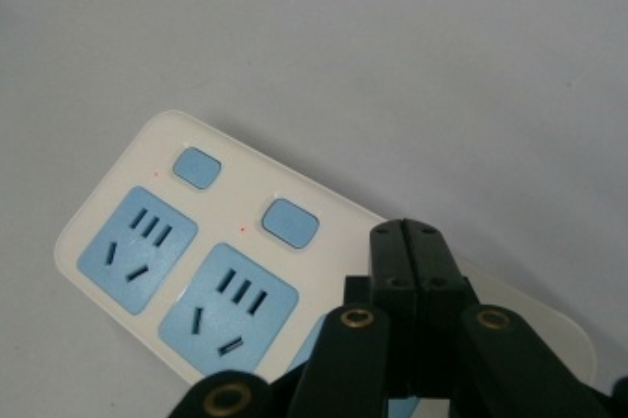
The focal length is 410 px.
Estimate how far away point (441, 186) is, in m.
0.149
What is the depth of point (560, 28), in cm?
15.7
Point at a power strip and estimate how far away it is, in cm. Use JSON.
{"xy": [210, 246], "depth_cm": 12.7}
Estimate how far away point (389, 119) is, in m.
0.162
